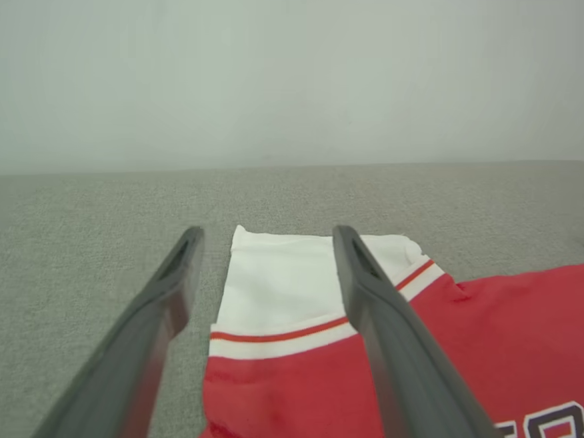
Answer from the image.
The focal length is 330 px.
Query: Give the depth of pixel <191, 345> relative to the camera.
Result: 7.1 inches
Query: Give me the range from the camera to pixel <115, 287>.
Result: 7.8 inches
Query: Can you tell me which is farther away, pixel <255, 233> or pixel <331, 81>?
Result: pixel <331, 81>
